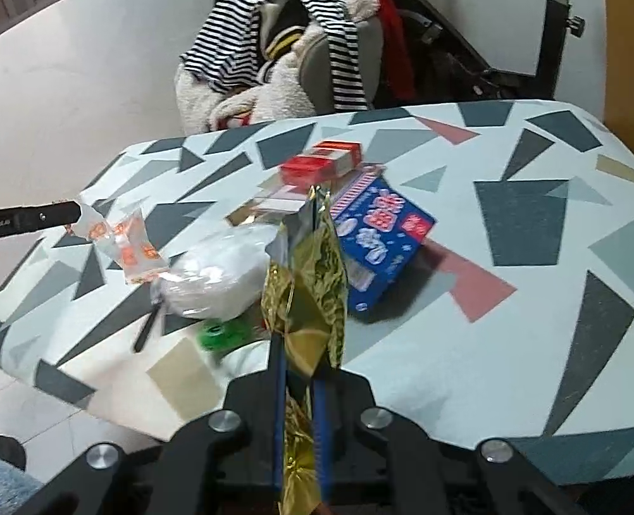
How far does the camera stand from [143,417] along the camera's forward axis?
283 millimetres

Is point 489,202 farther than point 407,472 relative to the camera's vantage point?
Yes

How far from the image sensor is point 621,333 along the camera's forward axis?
8.92 inches

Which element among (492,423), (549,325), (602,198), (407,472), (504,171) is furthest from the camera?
(504,171)

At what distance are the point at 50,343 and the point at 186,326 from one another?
0.19 meters

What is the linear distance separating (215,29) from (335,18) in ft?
1.26

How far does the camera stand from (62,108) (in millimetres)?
996

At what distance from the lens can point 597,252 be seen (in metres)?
0.29

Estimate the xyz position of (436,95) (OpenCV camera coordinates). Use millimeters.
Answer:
(378, -499, 1099)

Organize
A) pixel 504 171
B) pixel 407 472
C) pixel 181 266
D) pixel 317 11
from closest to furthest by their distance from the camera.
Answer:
pixel 407 472 → pixel 181 266 → pixel 504 171 → pixel 317 11

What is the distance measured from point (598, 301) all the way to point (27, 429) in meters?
1.35

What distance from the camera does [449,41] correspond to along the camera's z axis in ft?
3.33

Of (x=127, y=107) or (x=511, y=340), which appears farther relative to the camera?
(x=127, y=107)

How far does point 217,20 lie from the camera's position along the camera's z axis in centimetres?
93.7

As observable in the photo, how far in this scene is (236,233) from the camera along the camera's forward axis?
0.31 meters

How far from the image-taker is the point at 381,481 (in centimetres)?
6.7

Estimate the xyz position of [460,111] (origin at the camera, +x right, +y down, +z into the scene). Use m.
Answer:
(0.236, -0.235, 0.570)

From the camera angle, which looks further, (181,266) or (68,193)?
(68,193)

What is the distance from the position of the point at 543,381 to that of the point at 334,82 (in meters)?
0.77

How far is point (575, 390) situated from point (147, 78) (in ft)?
4.43

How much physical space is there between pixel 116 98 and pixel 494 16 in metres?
1.32

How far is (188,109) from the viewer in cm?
106.8

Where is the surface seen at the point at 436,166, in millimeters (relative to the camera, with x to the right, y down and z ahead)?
(149, -111, 457)
